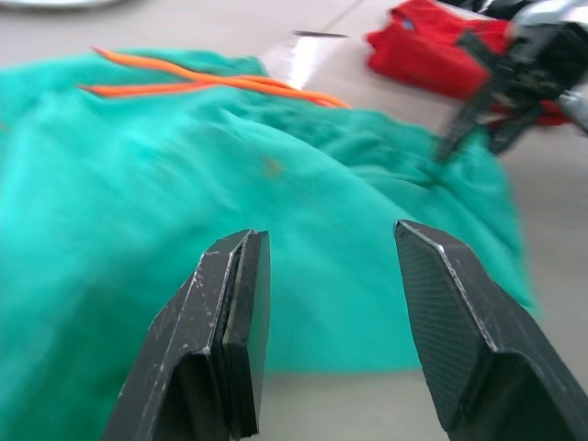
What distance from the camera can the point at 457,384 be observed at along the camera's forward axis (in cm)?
6.3

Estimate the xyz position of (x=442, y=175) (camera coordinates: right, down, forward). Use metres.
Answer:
(0.101, -0.029, 0.248)

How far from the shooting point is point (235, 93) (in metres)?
0.249

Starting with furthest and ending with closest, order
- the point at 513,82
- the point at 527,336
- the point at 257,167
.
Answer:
the point at 513,82 > the point at 257,167 > the point at 527,336

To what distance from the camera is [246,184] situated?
6.70 inches

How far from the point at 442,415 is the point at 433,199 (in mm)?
168

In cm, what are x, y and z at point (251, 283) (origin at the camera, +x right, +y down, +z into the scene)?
(-0.8, 1.2, 6.8)

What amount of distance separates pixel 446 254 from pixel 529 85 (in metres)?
0.227

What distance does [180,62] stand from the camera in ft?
0.911

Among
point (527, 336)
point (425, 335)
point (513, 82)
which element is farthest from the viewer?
point (513, 82)

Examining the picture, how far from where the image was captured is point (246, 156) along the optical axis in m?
0.178

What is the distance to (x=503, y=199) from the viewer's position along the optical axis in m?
0.238

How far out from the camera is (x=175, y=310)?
0.062 meters

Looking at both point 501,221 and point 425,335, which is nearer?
point 425,335

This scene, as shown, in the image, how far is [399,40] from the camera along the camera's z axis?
349 millimetres

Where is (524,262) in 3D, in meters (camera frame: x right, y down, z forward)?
(0.145, 0.028, 0.227)

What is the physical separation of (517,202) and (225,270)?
0.267m

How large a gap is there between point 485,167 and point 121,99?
244 mm

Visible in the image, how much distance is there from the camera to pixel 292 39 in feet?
1.425

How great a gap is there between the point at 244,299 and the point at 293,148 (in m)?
0.134

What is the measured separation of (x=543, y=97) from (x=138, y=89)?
27.0cm

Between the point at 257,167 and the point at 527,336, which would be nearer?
the point at 527,336
